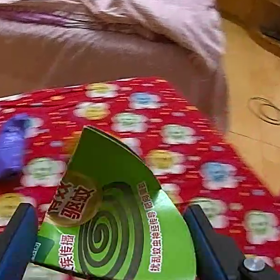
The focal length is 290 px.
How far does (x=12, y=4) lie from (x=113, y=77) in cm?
44.2

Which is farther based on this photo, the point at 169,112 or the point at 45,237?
the point at 169,112

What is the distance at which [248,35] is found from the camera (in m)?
2.520

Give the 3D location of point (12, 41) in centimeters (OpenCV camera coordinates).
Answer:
(-41.3, -32.5, 82.8)

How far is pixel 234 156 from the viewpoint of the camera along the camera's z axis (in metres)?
0.322

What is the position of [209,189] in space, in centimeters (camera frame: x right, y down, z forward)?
(7.1, 5.0, 28.2)

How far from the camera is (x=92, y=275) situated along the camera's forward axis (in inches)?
3.74

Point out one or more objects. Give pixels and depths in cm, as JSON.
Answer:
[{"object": "pink cover", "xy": [33, 4], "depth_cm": 82.3}, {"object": "purple wrapper", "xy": [11, 150], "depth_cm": 25.0}]

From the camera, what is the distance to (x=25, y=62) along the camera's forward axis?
0.867m

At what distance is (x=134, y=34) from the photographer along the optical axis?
0.805m

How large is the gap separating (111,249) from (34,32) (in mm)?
873

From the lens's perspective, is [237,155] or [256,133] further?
[256,133]

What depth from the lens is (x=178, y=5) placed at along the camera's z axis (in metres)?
0.798

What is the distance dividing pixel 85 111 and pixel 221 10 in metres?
2.920

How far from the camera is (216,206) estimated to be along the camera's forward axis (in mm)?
267

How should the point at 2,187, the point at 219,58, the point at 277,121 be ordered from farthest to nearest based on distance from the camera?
the point at 277,121
the point at 219,58
the point at 2,187

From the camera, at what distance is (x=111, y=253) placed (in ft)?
0.330

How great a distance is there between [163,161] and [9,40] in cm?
77.4
